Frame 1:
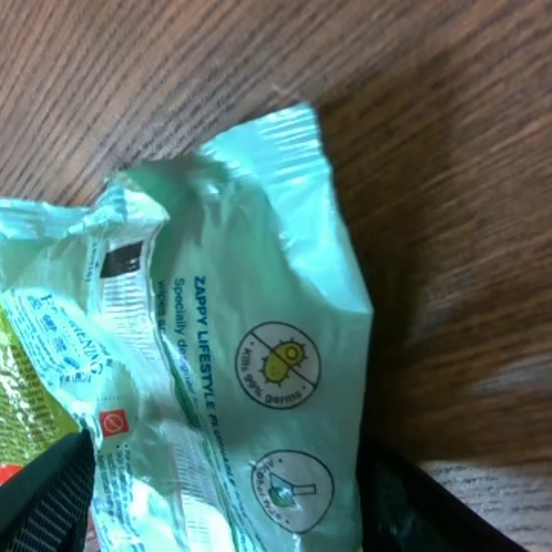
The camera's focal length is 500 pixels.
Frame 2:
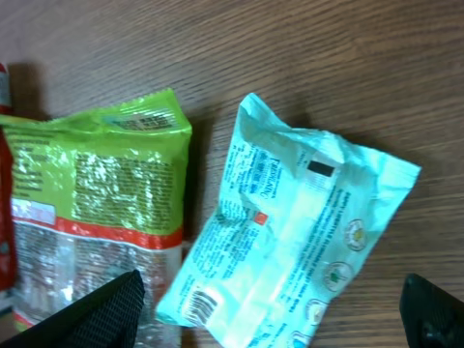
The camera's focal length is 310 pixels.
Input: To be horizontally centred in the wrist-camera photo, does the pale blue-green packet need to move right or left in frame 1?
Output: right
